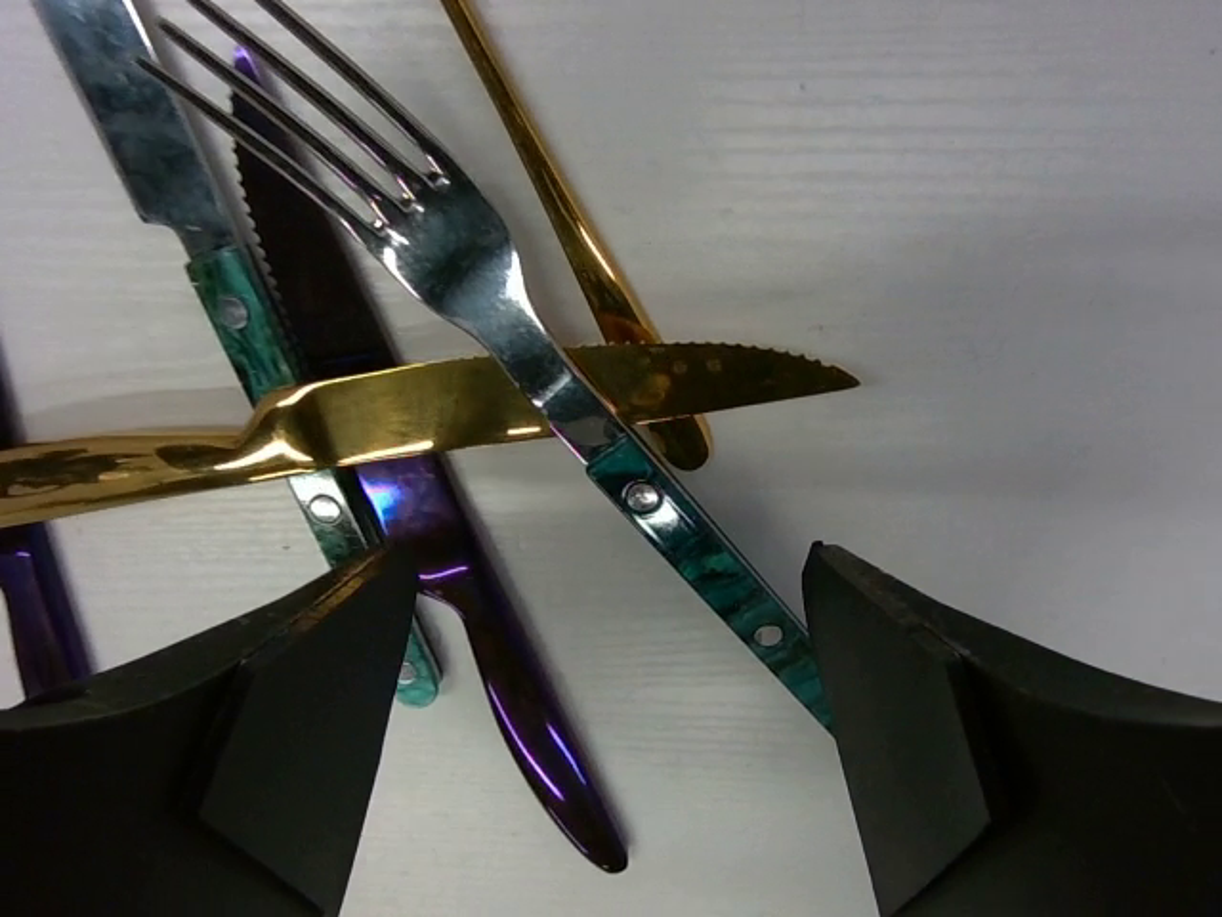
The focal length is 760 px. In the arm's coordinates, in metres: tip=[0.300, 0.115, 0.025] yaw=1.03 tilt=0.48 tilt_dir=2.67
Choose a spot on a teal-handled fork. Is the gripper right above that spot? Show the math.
Teal-handled fork: pixel (631, 497)
Spot straight below the gripper: (609, 510)
Offset right in the image: about 0.005 m
Offset up in the image: about 0.011 m
Image right, in the arm's axes = (cos(yaw), sin(yaw)) = (cos(1.03), sin(1.03)) = (0.515, 0.857)
Image up, in the arm's axes = (-sin(yaw), cos(yaw)) = (-0.857, 0.515)
Move = offset right * image right + offset up * image up = 0.005 * (0.515, 0.857) + 0.011 * (-0.857, 0.515) = (-0.007, 0.010) m
New position = tip + move = (0.300, 0.115) + (-0.007, 0.010) = (0.293, 0.125) m
Distance to move = sqrt((-0.007)^2 + 0.010^2) = 0.012 m
Lined up (within 0.02 m)? 0.012 < 0.02, so yes
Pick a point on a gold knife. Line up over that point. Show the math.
Gold knife: pixel (478, 411)
Spot straight below the gripper: (609, 510)
Offset right in the image: about -0.025 m
Offset up in the image: about 0.027 m
Image right, in the arm's axes = (cos(yaw), sin(yaw)) = (cos(1.03), sin(1.03)) = (0.515, 0.857)
Image up, in the arm's axes = (-sin(yaw), cos(yaw)) = (-0.857, 0.515)
Move = offset right * image right + offset up * image up = -0.025 * (0.515, 0.857) + 0.027 * (-0.857, 0.515) = (-0.036, -0.008) m
New position = tip + move = (0.300, 0.115) + (-0.036, -0.008) = (0.264, 0.107) m
Distance to move = sqrt((-0.036)^2 + (-0.008)^2) = 0.037 m
Already lined up (within 0.02 m)? 0.037 >= 0.02, so no
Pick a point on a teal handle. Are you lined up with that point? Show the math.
Teal handle: pixel (210, 268)
Spot straight below the gripper: (609, 510)
Offset right in the image: about -0.079 m
Offset up in the image: about 0.055 m
Image right, in the arm's axes = (cos(yaw), sin(yaw)) = (cos(1.03), sin(1.03)) = (0.515, 0.857)
Image up, in the arm's axes = (-sin(yaw), cos(yaw)) = (-0.857, 0.515)
Move = offset right * image right + offset up * image up = -0.079 * (0.515, 0.857) + 0.055 * (-0.857, 0.515) = (-0.088, -0.039) m
New position = tip + move = (0.300, 0.115) + (-0.088, -0.039) = (0.212, 0.076) m
Distance to move = sqrt((-0.088)^2 + (-0.039)^2) = 0.096 m
Lined up (within 0.02 m)? 0.096 >= 0.02, so no
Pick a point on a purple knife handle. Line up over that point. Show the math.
Purple knife handle: pixel (520, 702)
Spot straight below the gripper: (609, 510)
Offset right in the image: about -0.022 m
Offset up in the image: about -0.052 m
Image right, in the arm's axes = (cos(yaw), sin(yaw)) = (cos(1.03), sin(1.03)) = (0.515, 0.857)
Image up, in the arm's axes = (-sin(yaw), cos(yaw)) = (-0.857, 0.515)
Move = offset right * image right + offset up * image up = -0.022 * (0.515, 0.857) + (-0.052) * (-0.857, 0.515) = (0.033, -0.046) m
New position = tip + move = (0.300, 0.115) + (0.033, -0.046) = (0.333, 0.069) m
Distance to move = sqrt(0.033^2 + (-0.046)^2) = 0.057 m
Already lined up (within 0.02 m)? 0.057 >= 0.02, so no
